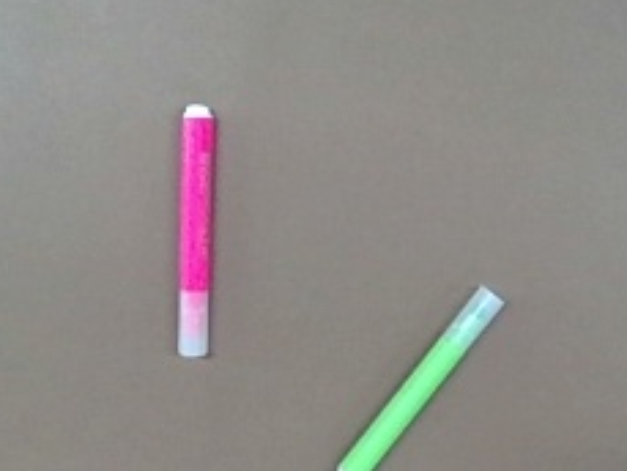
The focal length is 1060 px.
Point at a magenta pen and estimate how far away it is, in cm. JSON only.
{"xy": [198, 234], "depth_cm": 56.7}
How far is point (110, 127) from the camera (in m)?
0.563
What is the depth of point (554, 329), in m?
0.573
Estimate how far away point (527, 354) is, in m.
0.576
